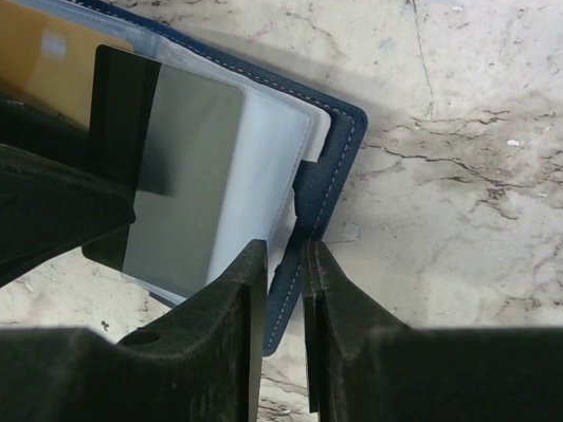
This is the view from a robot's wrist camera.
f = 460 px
Considering only straight-line distance, is the card holder at (318, 182) more than 2 inches from the gripper's fingertips?
A) Yes
B) No
=> B
How should the gripper move laterally to back off from the gold card at (37, 48): to the right or to the left?
A) right
B) left
=> A
In the direction the gripper is pointing, would moving 5 inches leave the fingertips short of the gold card at (37, 48)?
A) No
B) Yes
=> A
